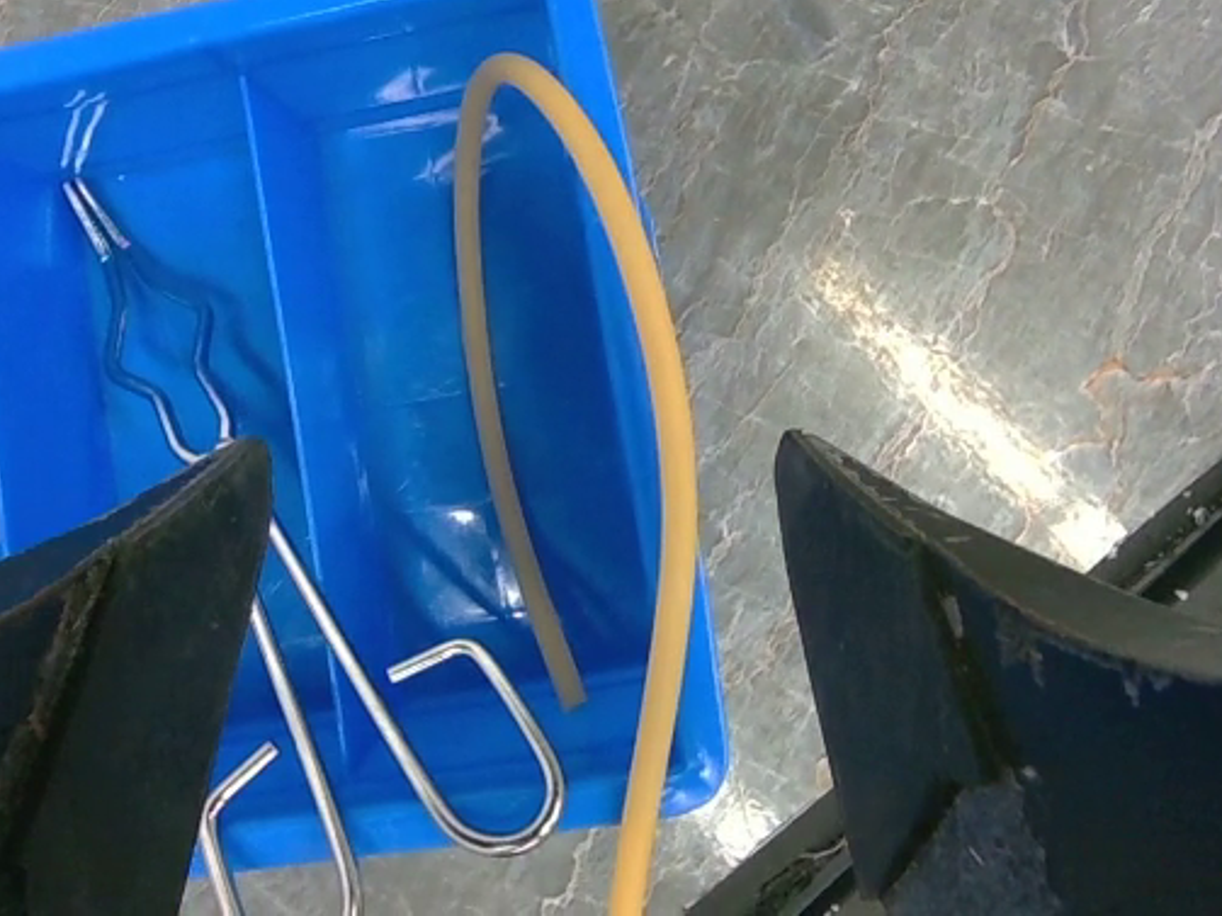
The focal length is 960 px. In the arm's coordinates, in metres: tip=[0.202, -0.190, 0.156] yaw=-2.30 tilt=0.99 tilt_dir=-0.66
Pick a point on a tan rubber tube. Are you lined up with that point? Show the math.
Tan rubber tube: at (516, 71)
Where the gripper would land if lowered vertically: (580, 448)
Gap right in the image: about -0.009 m
Gap up in the image: about 0.088 m
Image right, in the arm's axes = (cos(yaw), sin(yaw)) = (cos(-2.30), sin(-2.30)) = (-0.666, -0.746)
Image up, in the arm's axes = (-sin(yaw), cos(yaw)) = (0.746, -0.666)
Move = gap right * image right + gap up * image up = -0.009 * (-0.666, -0.746) + 0.088 * (0.746, -0.666) = (0.072, -0.052) m
Target = tip + move = (0.202, -0.190) + (0.072, -0.052) = (0.274, -0.242) m
Distance to move = sqrt(0.072^2 + (-0.052)^2) = 0.089 m
Lined up (within 0.02 m)? 0.089 >= 0.02, so no
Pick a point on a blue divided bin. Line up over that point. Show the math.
Blue divided bin: at (273, 127)
Where the gripper would land if lowered vertically: (580, 448)
Gap right in the image: about -0.079 m
Gap up in the image: about 0.087 m
Image right, in the arm's axes = (cos(yaw), sin(yaw)) = (cos(-2.30), sin(-2.30)) = (-0.666, -0.746)
Image up, in the arm's axes = (-sin(yaw), cos(yaw)) = (0.746, -0.666)
Move = gap right * image right + gap up * image up = -0.079 * (-0.666, -0.746) + 0.087 * (0.746, -0.666) = (0.118, 0.001) m
Target = tip + move = (0.202, -0.190) + (0.118, 0.001) = (0.320, -0.189) m
Distance to move = sqrt(0.118^2 + 0.001^2) = 0.118 m
Lined up before moving (within 0.02 m)? 0.118 >= 0.02, so no
